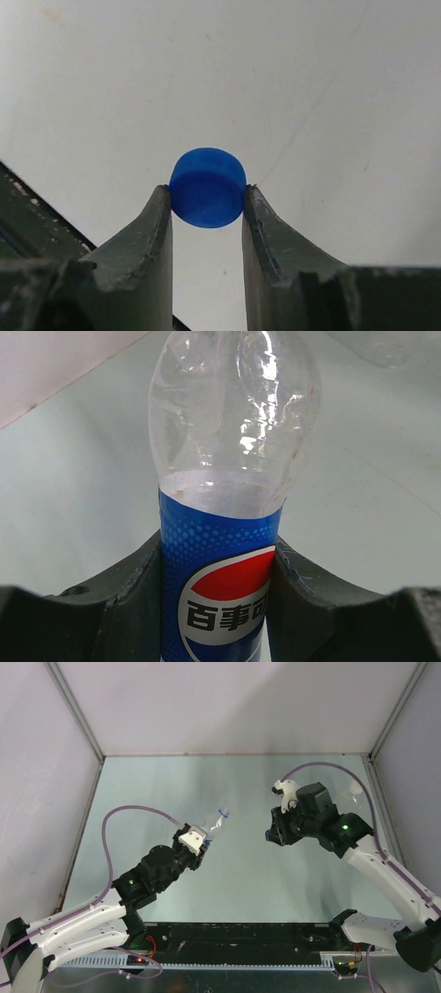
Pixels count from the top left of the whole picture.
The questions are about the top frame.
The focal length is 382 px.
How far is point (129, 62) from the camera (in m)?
0.382
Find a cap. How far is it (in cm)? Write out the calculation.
Location: (209, 187)
Edge pixels: (207, 148), (207, 228)
Span in pixels = 228 - 148 = 80 px
True span ~ 2.9 cm
Distance = focal length * true span / span in pixels = 382 * 2.9 / 80 = 13.8 cm
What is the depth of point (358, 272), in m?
0.034
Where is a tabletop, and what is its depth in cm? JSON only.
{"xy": [363, 66], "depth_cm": 33.2}
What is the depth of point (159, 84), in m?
0.376
